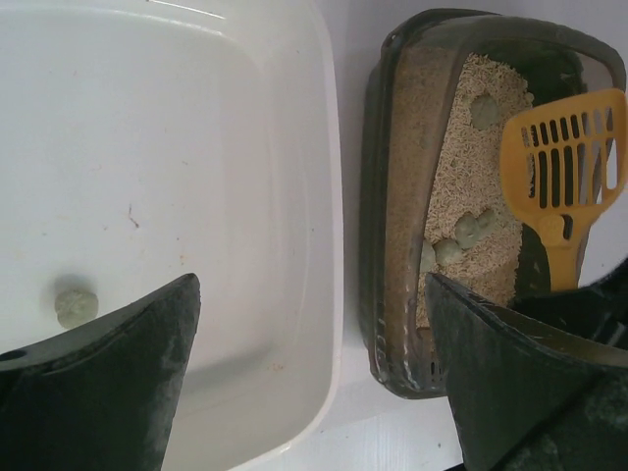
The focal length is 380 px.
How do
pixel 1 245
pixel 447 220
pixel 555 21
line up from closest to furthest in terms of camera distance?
1. pixel 1 245
2. pixel 447 220
3. pixel 555 21

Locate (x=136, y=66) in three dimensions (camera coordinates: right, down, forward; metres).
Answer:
(-0.134, -0.126, 0.281)

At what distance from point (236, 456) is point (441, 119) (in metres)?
0.29

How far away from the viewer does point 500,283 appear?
465 millimetres

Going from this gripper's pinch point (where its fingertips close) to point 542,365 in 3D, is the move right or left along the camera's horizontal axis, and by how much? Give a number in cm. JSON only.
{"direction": "right", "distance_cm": 4.6}

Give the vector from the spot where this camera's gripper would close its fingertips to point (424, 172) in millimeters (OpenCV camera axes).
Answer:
(84, -67, 141)

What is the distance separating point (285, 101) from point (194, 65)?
0.07 meters

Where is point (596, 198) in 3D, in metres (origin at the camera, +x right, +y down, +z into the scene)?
(0.241, -0.032, 0.326)

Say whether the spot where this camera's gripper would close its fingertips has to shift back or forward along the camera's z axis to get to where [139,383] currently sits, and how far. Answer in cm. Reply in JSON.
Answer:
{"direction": "back", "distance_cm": 5.0}

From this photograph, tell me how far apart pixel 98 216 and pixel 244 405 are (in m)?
0.20

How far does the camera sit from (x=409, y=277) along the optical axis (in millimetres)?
312

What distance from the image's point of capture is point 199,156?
308 mm

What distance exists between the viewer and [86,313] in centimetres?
27.8

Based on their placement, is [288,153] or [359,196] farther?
[359,196]

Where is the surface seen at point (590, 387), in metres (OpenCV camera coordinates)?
(0.044, 0.024, 0.061)

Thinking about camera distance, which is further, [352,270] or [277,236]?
[352,270]

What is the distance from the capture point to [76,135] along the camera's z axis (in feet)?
0.89

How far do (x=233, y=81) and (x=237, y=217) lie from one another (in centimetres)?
11.1

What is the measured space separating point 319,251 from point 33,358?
239 millimetres

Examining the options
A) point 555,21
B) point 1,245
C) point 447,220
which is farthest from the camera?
point 555,21

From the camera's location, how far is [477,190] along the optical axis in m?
0.42

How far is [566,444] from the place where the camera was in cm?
6.9

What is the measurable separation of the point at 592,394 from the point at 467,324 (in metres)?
0.05

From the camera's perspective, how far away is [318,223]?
11.79 inches

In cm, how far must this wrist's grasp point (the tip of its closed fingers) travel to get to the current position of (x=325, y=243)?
14.6

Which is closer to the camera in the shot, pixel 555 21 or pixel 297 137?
pixel 297 137

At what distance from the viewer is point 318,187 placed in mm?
292
